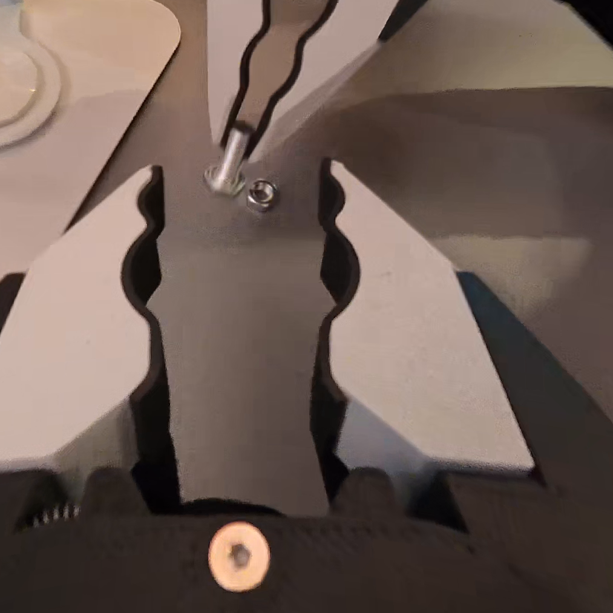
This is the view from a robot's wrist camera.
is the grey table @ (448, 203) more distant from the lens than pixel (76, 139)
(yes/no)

yes

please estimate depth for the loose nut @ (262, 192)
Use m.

0.279 metres

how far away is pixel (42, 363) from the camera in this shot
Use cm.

7.2 centimetres

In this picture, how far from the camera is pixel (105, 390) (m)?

0.070 metres

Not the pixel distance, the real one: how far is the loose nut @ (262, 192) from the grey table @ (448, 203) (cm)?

11.7 centimetres

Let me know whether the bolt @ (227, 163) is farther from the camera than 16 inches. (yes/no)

no

